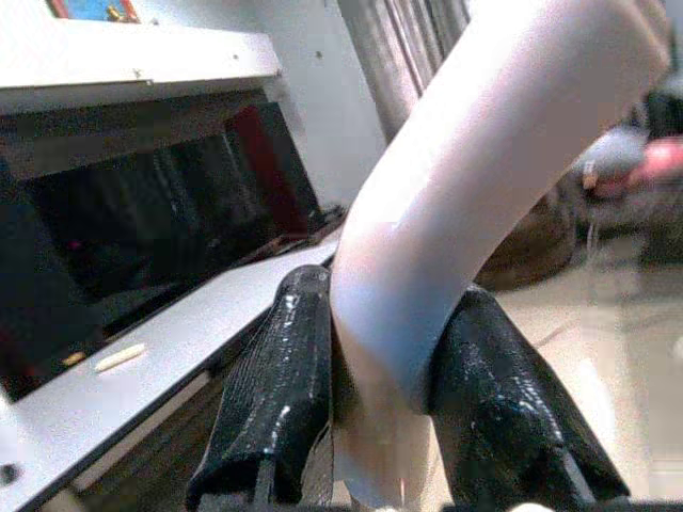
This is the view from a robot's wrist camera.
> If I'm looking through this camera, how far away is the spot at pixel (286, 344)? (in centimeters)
6.3 centimeters
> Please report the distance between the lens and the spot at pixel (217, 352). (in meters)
0.881 meters
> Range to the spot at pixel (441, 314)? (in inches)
2.7 inches
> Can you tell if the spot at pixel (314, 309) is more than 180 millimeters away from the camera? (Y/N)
N
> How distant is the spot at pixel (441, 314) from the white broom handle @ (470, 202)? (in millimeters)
18 millimeters
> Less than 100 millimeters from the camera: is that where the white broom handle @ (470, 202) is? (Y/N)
Y
